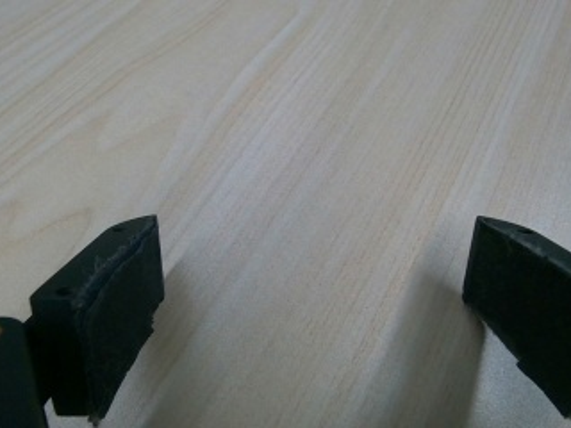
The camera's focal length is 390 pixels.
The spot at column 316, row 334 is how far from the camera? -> It's 9.9 centimetres away.
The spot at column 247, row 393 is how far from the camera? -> It's 9.2 centimetres away.
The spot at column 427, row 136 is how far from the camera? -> It's 12.9 centimetres away.
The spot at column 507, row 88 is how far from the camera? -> It's 14.0 centimetres away.
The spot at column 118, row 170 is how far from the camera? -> It's 12.1 centimetres away.
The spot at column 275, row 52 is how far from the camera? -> It's 14.7 centimetres away.
